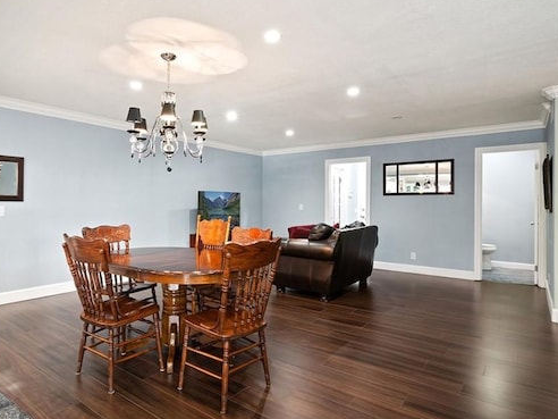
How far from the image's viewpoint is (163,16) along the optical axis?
231cm

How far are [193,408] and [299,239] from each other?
321 centimetres

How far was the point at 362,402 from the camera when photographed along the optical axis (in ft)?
7.41

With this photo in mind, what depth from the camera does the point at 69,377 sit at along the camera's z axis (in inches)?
93.3

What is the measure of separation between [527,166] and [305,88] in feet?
19.7

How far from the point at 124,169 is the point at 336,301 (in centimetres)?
370

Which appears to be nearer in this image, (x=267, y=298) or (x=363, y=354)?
(x=267, y=298)

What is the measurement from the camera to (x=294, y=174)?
8094 millimetres

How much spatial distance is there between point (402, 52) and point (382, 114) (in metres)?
2.10

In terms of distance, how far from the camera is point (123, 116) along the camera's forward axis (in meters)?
5.01

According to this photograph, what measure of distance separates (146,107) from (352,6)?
320 centimetres

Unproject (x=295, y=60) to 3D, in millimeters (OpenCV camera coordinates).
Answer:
(131, -1287, 3108)

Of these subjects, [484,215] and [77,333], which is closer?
[77,333]

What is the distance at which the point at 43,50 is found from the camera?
9.01 feet

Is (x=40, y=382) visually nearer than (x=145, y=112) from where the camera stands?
Yes

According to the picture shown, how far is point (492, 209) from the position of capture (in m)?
7.94

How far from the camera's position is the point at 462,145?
6.27 meters

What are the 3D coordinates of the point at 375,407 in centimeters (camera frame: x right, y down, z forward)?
(57, 119, 221)

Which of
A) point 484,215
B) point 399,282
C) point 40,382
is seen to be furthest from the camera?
point 484,215

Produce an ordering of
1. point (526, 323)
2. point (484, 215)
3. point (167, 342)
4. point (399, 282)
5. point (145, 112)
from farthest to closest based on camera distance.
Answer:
point (484, 215) → point (399, 282) → point (145, 112) → point (526, 323) → point (167, 342)

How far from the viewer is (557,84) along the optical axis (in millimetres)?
3948

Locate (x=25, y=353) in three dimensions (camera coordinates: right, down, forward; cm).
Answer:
(-205, 116, 270)

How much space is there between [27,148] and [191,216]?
2.93 meters
